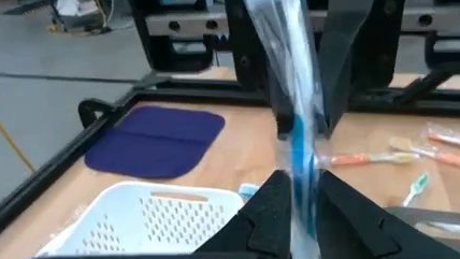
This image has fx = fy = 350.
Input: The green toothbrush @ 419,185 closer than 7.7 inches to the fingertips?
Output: No.
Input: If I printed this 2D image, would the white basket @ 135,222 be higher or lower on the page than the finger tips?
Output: Lower.
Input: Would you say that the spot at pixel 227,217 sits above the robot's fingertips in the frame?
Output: No.
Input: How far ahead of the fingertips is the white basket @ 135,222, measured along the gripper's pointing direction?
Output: 8.2 inches.
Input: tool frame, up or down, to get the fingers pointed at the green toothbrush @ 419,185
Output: Down.
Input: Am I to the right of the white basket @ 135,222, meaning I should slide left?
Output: Yes.
